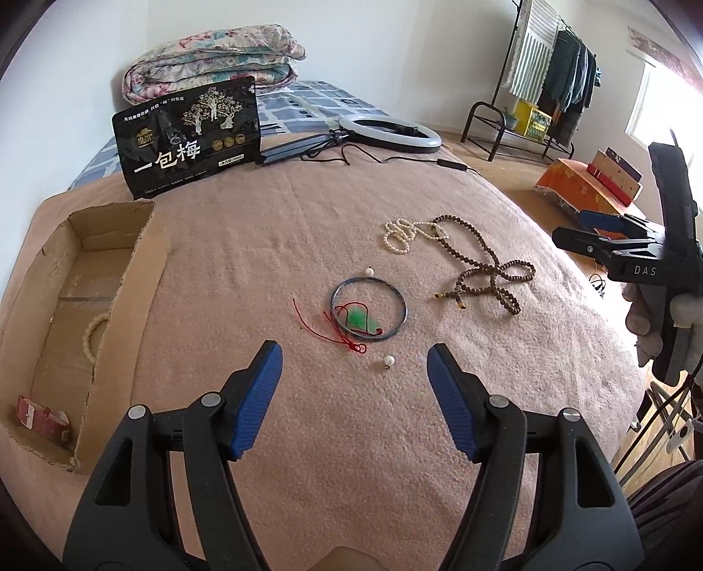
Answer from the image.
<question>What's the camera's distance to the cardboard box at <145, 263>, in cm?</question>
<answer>Roughly 19.3 centimetres.</answer>
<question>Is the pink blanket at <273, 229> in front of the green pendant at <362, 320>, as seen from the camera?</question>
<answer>No.</answer>
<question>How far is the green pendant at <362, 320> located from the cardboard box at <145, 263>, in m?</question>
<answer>It comes to 0.207 metres.</answer>
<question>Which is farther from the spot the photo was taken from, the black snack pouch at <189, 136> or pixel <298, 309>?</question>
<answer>The black snack pouch at <189, 136> is further away.</answer>
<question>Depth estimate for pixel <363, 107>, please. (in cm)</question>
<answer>Roughly 85.7 centimetres.</answer>
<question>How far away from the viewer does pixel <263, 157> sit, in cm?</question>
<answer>39.2 centimetres from the camera.</answer>
